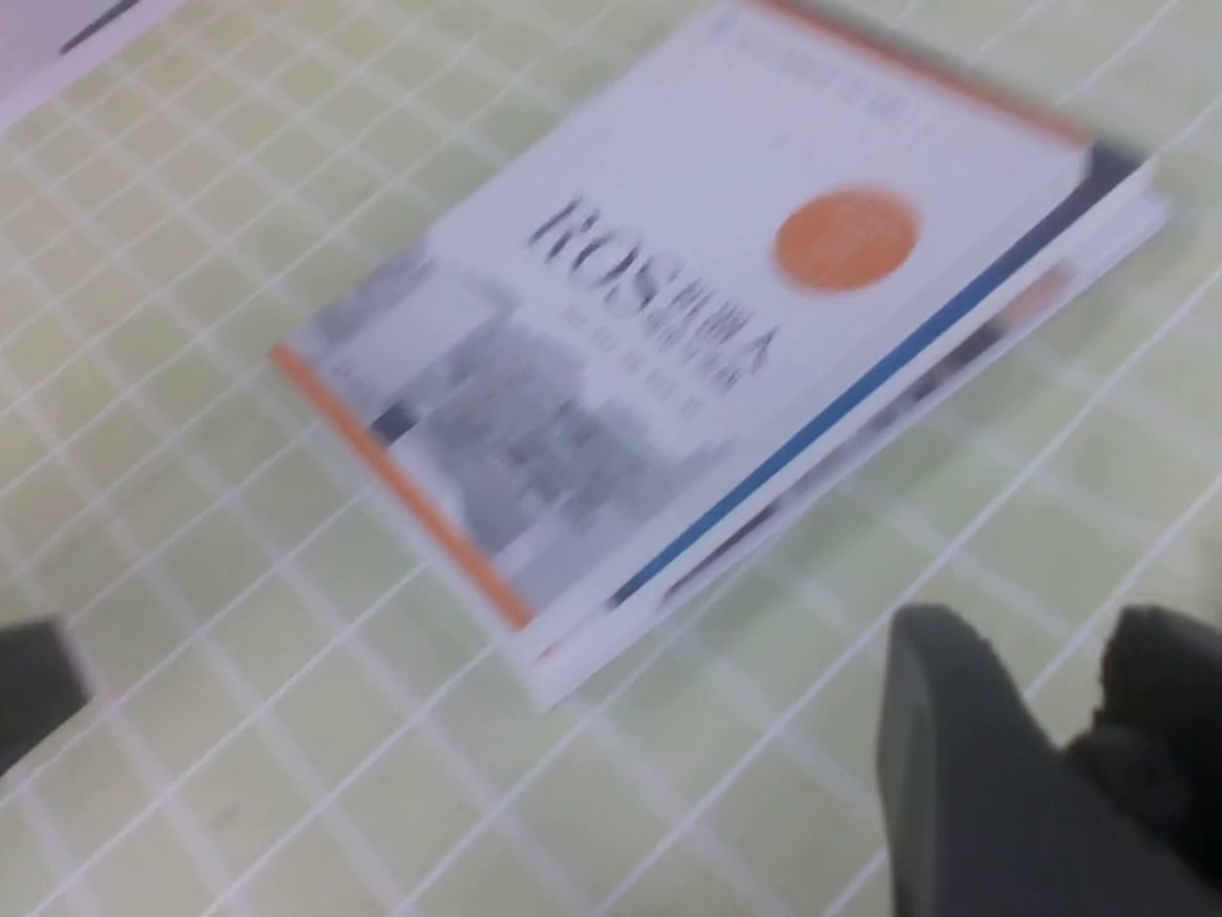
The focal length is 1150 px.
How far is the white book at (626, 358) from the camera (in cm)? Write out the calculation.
Physical size: about 26.8 cm
Edges: (419, 522), (974, 84)
Apparent size = sqrt((974 - 419)^2 + (522 - 84)^2) = 707 px
Depth = focal length * physical size / apparent size = 1150 * 26.8 / 707 = 43.6 cm
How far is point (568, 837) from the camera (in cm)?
35.8
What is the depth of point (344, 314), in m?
0.471
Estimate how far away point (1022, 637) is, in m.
0.355
